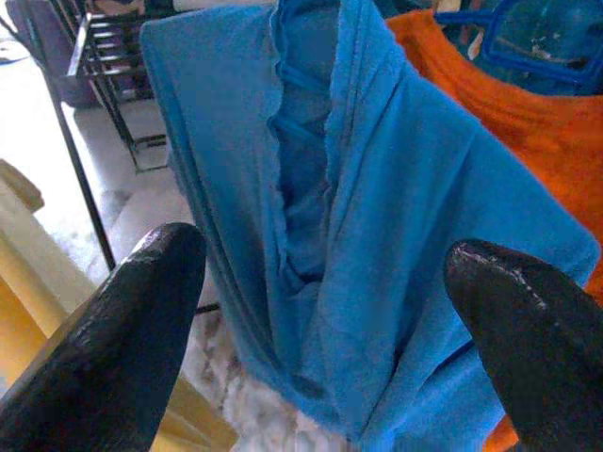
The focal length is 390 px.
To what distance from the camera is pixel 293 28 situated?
0.24 m

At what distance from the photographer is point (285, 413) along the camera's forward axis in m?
0.79

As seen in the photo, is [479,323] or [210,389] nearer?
[479,323]

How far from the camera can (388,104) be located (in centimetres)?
20.0

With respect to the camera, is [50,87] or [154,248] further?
[50,87]

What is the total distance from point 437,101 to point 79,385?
188 millimetres

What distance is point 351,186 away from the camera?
0.21m

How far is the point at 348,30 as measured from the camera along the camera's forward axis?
19.5 cm

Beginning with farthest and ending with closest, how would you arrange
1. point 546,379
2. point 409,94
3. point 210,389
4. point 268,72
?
point 210,389, point 268,72, point 409,94, point 546,379

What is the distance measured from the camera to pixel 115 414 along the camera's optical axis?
6.0 centimetres

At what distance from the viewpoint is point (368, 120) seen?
0.664ft

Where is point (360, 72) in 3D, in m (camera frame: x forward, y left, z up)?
(0.200, -0.029, 0.080)

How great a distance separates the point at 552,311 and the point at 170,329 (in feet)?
0.23

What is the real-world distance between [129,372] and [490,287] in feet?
0.24

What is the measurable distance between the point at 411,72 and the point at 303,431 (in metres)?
0.76

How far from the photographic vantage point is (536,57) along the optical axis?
59.3 centimetres

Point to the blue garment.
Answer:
(338, 189)

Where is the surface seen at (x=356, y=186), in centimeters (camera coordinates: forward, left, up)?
(21.0, -2.8, 2.1)
